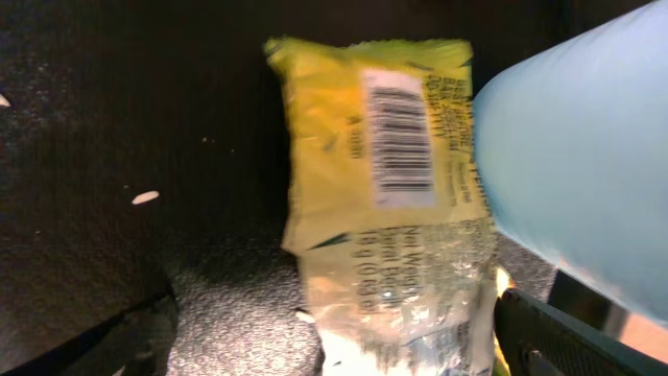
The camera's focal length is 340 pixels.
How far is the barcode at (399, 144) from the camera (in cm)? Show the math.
Physical size ≈ 3.2 cm
Edge pixels: (393, 72), (405, 206)
Size in pixels = sqrt((405 - 393)^2 + (206 - 72)^2) = 135 px
Depth = focal length * physical size / size in pixels = 340 * 3.2 / 135 = 8.1 cm
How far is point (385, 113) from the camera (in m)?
0.080
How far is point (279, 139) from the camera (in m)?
0.098
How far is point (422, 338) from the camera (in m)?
0.083
